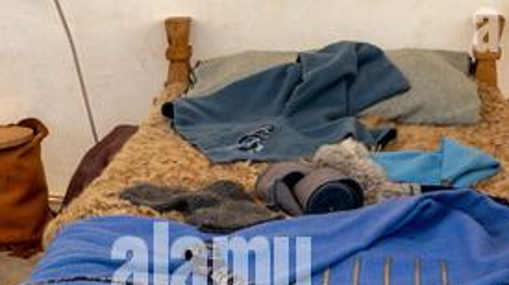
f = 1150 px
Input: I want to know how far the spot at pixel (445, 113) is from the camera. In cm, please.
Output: 328.7 centimetres
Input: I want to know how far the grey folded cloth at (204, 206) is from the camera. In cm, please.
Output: 268.4 centimetres
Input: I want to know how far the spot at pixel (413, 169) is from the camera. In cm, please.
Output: 287.9 centimetres
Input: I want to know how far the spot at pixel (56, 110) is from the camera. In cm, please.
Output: 397.3 centimetres
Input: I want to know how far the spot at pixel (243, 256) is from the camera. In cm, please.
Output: 243.6 centimetres
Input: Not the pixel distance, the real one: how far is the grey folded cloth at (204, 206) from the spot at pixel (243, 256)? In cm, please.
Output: 29.1 centimetres
